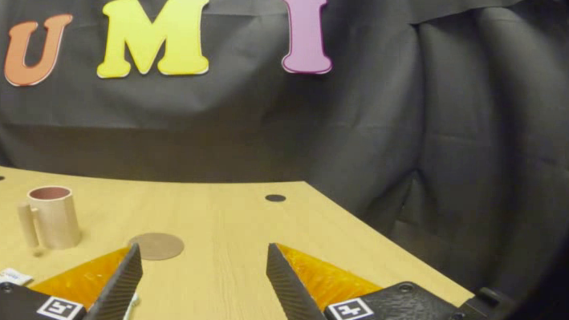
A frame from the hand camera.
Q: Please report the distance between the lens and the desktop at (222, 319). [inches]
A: Its depth is about 9.0 inches.
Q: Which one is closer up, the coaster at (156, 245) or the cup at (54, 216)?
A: the cup
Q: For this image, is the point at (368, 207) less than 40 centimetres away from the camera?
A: no
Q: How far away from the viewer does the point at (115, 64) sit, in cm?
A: Roughly 60.8 centimetres from the viewpoint.
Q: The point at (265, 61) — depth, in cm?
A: I'd estimate 68.0 centimetres.
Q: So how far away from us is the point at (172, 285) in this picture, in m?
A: The depth is 0.271 metres.
